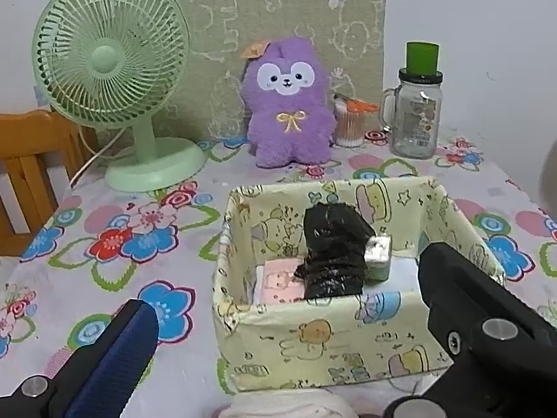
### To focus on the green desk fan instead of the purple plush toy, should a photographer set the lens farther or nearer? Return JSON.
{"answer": "nearer"}

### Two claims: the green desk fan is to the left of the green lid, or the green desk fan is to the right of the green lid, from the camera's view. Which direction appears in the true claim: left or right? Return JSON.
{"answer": "left"}

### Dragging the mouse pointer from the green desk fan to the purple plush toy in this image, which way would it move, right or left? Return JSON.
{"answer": "right"}

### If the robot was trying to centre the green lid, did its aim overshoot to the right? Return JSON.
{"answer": "no"}

